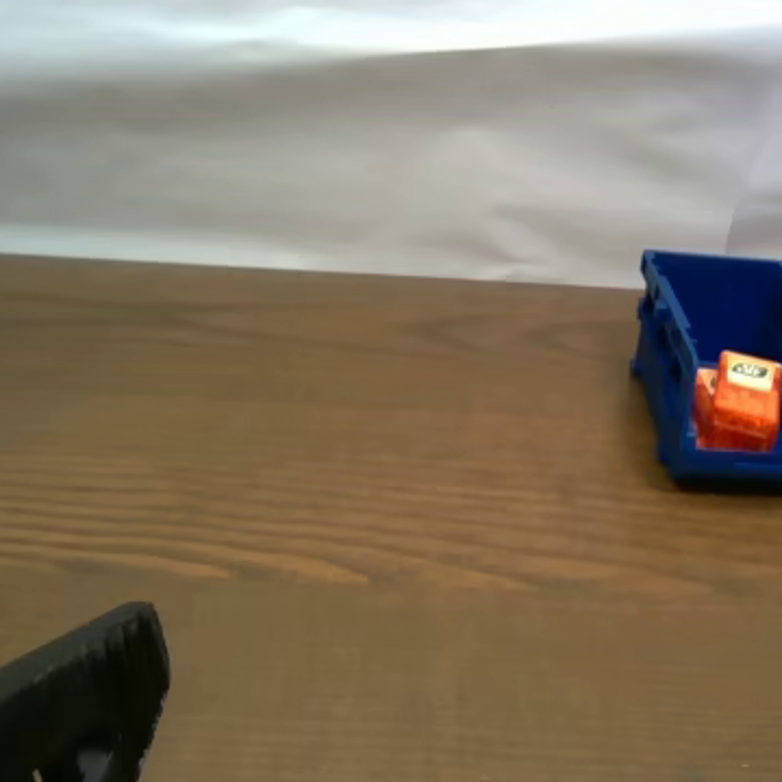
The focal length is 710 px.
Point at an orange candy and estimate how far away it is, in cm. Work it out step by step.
Position in the image: (739, 402)
Opposite edges: (693, 398), (780, 404)
Size in the image = √((780 − 693)² + (404 − 398)²) = 87 px
True size ≈ 4.7 cm
Distance = focal length × true size ÷ size in the image = 710 × 4.7 ÷ 87 = 38.4 cm
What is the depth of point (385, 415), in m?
0.442
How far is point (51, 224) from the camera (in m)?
0.606
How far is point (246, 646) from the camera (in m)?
0.292
